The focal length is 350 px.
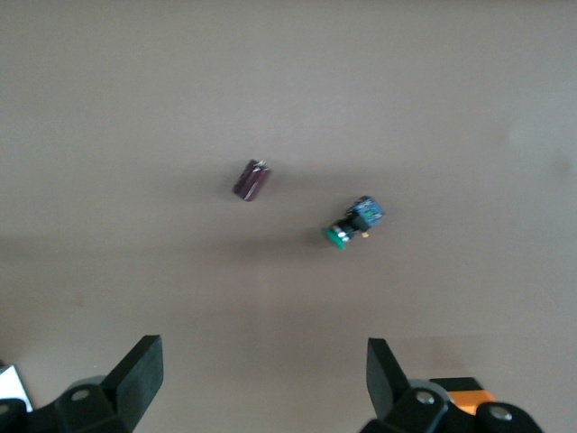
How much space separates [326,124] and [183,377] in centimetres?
43.8

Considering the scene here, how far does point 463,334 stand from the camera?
0.542m

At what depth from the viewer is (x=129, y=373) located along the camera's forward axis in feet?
0.388

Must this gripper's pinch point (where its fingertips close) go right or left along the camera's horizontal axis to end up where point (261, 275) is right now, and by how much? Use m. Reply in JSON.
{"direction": "left", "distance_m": 0.031}

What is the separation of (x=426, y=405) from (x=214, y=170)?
422mm

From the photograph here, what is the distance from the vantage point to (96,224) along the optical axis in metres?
0.488

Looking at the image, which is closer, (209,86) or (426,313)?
(209,86)

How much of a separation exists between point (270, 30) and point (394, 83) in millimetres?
176

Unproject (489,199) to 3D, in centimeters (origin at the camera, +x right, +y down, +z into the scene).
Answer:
(28.7, -2.6, 49.9)

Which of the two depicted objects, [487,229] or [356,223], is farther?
[487,229]

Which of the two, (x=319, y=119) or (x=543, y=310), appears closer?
(x=319, y=119)

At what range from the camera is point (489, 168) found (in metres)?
0.490

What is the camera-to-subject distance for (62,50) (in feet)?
1.449

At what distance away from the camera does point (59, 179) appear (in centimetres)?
47.4

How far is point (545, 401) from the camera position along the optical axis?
573 millimetres

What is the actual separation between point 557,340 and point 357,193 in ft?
1.336

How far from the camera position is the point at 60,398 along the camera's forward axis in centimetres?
10.3

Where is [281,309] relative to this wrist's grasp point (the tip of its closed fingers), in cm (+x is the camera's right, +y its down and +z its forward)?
(-0.3, 7.8, 36.0)

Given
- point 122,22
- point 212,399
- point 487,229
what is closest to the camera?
point 122,22

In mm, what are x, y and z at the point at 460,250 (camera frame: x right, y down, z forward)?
(251, 48, 514)

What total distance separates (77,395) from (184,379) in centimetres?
49.1

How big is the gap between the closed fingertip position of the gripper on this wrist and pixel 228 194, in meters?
0.343

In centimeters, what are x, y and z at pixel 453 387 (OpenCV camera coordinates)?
(25.5, 26.6, 54.3)

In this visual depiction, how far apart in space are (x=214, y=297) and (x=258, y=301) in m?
0.066

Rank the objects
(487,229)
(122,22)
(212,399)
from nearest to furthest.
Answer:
1. (122,22)
2. (487,229)
3. (212,399)

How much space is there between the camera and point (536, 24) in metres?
0.454

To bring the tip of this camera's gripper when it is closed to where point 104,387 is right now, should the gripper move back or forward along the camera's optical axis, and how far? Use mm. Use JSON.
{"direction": "back", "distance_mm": 50}
